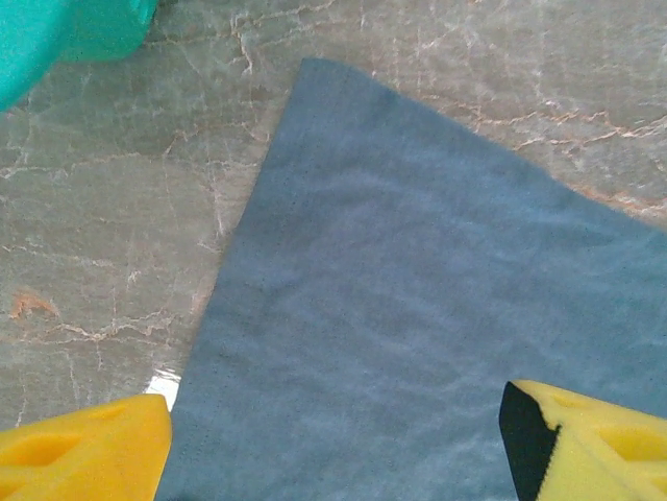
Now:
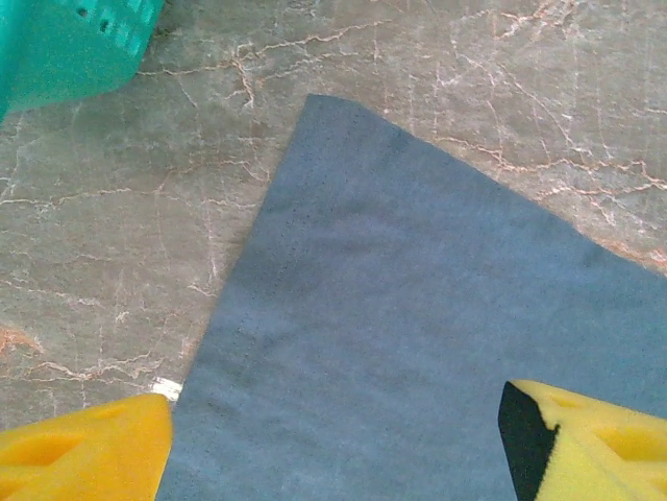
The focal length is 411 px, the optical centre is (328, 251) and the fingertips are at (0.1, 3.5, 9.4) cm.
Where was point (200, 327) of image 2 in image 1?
[209, 282]
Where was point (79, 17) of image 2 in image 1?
out of view
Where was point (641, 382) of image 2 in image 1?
[615, 313]
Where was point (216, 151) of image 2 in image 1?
[219, 115]
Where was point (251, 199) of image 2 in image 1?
[253, 159]
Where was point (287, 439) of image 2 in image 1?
[295, 386]
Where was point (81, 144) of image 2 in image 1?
[91, 112]
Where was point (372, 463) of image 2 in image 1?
[375, 406]
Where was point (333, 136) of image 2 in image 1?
[327, 97]
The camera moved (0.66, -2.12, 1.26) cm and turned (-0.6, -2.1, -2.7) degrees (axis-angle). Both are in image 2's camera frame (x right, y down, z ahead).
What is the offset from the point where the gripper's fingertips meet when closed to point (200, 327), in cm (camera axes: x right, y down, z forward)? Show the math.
Same point in image 1: (209, 282)
Lens distortion: small
With the camera's turn undone = (209, 282) rotated by (0.6, 2.1, 2.7) degrees = (224, 272)
Parallax in y = 272 - 327 = -55 px
Pixels from centre = 272 - 251 = 21 px
Depth = (focal length * move down - pixels from centre * move ahead) / parallax = (411 * (-2.12) - 21 * 1.26) / (-55) = (-871.32 - 26.46) / (-55) = -897.78 / (-55) = 16.3 cm
Right of the camera = (x - centre x) * depth / focal length = (200 - 328) * 16.3 / 411 = -5.1 cm
Down from the camera = (y - centre y) * depth / focal length = (327 - 251) * 16.3 / 411 = 3.0 cm
From the fingertips = (right, down, depth) - fingertips = (-5.1, 3.0, 16.3) - (0.1, 3.5, 9.4) = (-5.2, -0.5, 6.9) cm
Would the fingertips close on that exact spot? no
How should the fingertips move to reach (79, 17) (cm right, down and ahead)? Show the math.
Same point in image 1: out of view, so can't triangulate
Depth ~ 8.7 cm
Right of the camera = (x - centre x) * depth / focal length = (79 - 328) * 8.7 / 411 = -5.3 cm
Down from the camera = (y - centre y) * depth / focal length = (17 - 251) * 8.7 / 411 = -5.0 cm
From the fingertips = (right, down, depth) - fingertips = (-5.3, -5.0, 8.7) - (0.1, 3.5, 9.4) = (-5.4, -8.5, -0.7) cm
Would the fingertips close on that exact spot? no
